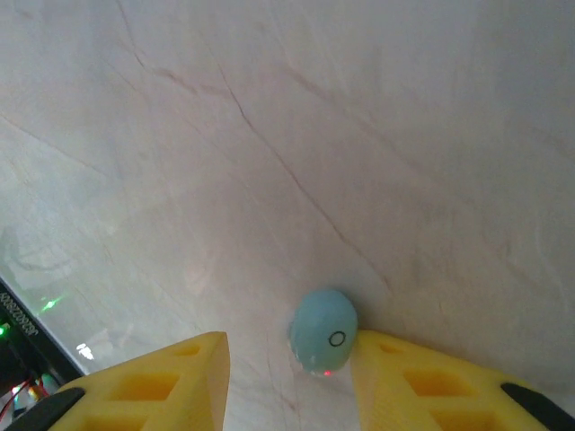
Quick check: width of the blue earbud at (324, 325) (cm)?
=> 1.6 centimeters
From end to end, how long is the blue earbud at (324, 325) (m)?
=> 0.022 meters
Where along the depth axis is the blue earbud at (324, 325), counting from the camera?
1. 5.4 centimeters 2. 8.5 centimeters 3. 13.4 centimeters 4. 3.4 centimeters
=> 2.
